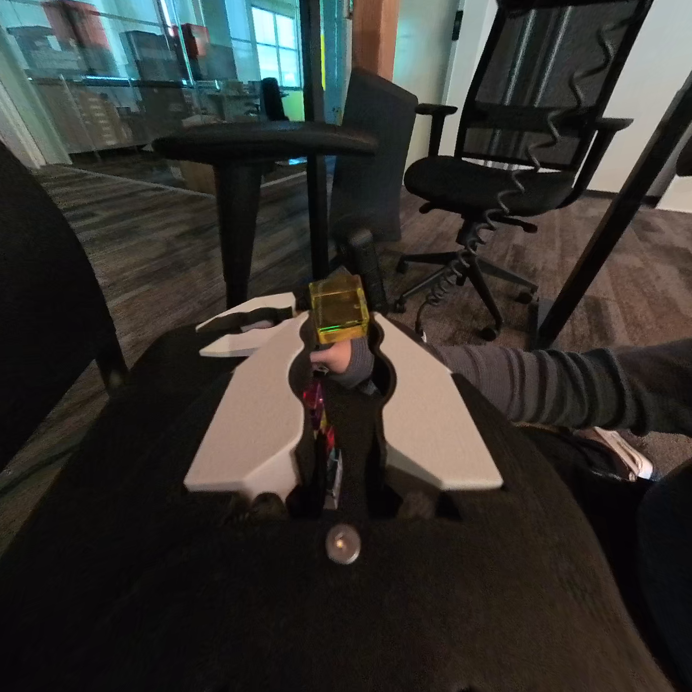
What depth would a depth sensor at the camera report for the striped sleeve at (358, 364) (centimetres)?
About 32.3 cm

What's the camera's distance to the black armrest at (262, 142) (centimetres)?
About 29.8 cm

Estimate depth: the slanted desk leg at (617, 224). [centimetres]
About 83.9 cm

